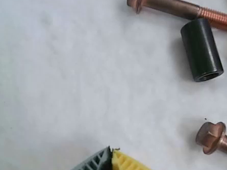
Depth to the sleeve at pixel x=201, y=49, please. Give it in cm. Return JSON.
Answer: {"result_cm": 13.0}
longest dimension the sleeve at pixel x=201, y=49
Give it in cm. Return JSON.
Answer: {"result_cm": 3.5}
